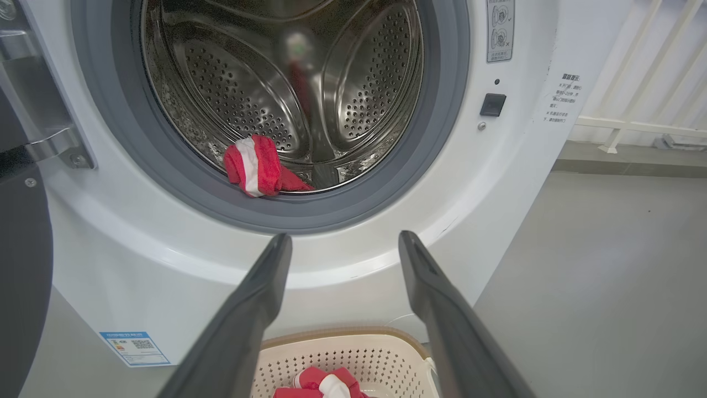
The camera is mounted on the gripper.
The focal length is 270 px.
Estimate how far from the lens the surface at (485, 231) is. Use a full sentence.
In camera coordinates, the surface at (485, 231) has a depth of 33.0 centimetres.
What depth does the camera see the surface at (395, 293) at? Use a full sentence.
The scene depth at the surface at (395, 293) is 38.9 centimetres.
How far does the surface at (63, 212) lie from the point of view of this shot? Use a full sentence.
The z-distance from the camera to the surface at (63, 212) is 24.8 centimetres.
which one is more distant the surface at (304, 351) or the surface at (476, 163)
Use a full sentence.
Seen from the camera, of the surface at (304, 351) and the surface at (476, 163) the further one is the surface at (304, 351).
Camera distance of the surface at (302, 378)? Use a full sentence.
From where the picture was taken, the surface at (302, 378) is about 40.8 centimetres away.
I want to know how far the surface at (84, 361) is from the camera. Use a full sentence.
The distance between the lens and the surface at (84, 361) is 39.9 centimetres.
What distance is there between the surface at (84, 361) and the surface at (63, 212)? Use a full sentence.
A string stretched from the surface at (84, 361) to the surface at (63, 212) would measure 31.3 centimetres.
